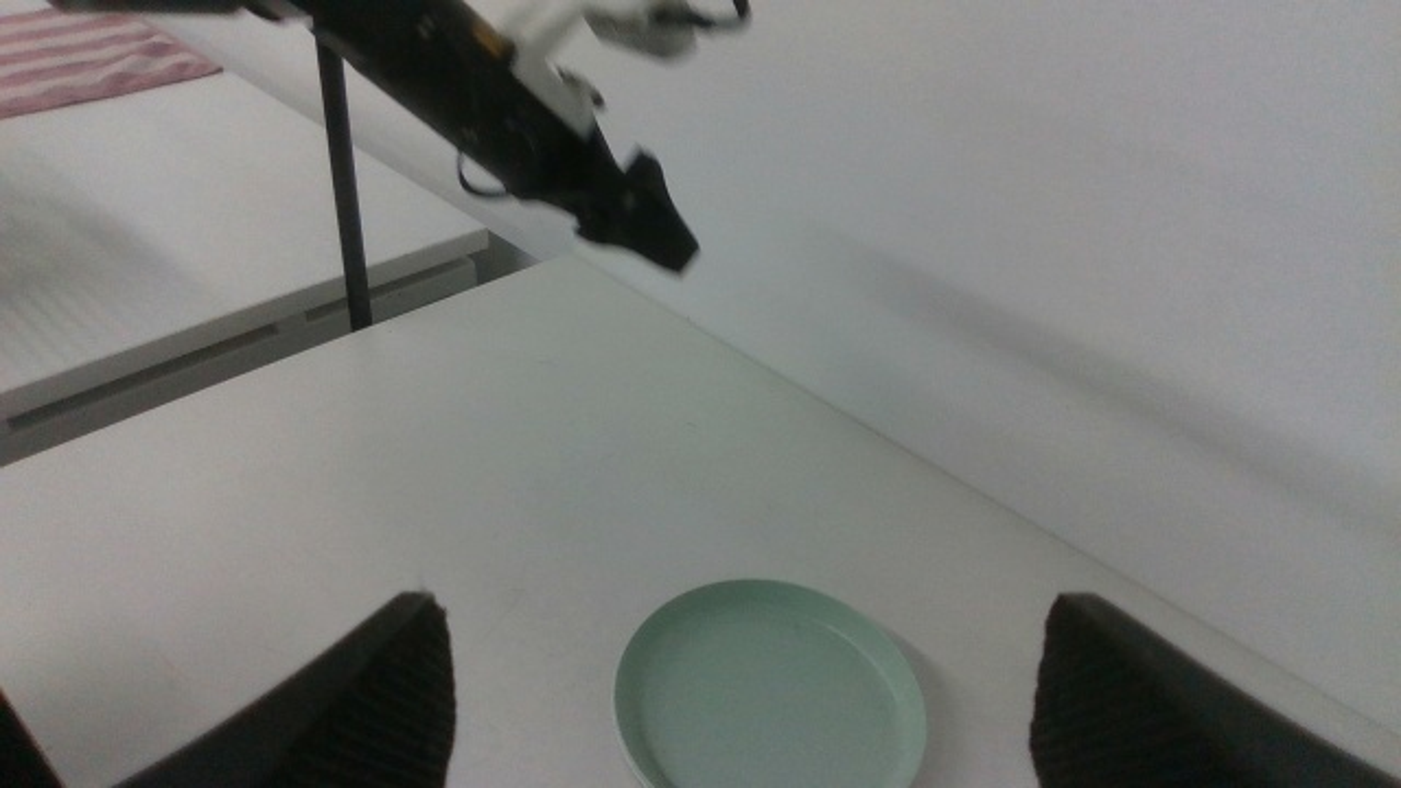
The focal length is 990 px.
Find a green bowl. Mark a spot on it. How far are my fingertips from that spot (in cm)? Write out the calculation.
Where the fingertips would meet: pixel (747, 666), depth ≈ 11.9 cm
Green bowl: pixel (773, 684), depth ≈ 60.9 cm
Ahead = object depth - fingertip depth = 60.9 - 11.9 = 49.0 cm
Right of the fingertips ≈ 4.6 cm
Down from the fingertips ≈ 14.3 cm
Straight-line distance = √(ahead² + right² + down²) = √(49.0² + 4.6² + 14.3²) = 51.3 cm
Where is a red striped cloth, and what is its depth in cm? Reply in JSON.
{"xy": [99, 62], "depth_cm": 133.8}
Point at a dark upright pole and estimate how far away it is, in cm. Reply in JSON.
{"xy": [340, 187], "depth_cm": 82.8}
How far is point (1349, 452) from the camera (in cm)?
57.3
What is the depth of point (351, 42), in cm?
40.5
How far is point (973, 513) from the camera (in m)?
0.752
